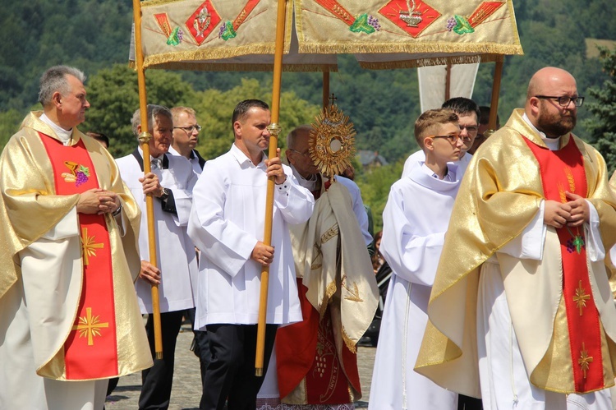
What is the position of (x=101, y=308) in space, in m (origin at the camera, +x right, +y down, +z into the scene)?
(-1.21, 0.61, 8.85)

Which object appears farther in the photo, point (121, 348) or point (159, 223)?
point (159, 223)

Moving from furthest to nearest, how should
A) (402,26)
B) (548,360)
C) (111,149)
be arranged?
(111,149)
(402,26)
(548,360)

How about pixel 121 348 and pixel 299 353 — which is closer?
pixel 121 348

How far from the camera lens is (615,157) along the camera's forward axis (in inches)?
1156

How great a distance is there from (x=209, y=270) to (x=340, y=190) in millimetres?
1655

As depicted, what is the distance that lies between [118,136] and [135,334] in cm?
6885

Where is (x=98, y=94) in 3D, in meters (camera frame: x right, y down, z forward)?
(-10.60, -5.60, 76.27)

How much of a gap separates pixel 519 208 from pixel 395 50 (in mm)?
1781

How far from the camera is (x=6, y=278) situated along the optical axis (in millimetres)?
8662

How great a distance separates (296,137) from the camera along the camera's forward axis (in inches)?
417

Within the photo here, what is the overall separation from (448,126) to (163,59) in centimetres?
201

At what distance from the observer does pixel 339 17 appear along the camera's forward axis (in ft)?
29.9

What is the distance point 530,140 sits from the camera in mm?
8211

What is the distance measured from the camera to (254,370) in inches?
373

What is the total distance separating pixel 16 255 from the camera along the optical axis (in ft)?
28.7

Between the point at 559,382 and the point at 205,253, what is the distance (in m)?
2.54

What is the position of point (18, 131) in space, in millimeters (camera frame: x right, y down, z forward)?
(-1744, -440, 9094)

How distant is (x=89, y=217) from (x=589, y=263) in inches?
116

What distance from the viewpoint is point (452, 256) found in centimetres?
818

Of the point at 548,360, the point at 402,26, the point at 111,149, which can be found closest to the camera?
the point at 548,360

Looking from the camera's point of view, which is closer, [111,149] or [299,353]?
[299,353]

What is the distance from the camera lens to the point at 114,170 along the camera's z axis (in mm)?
9422
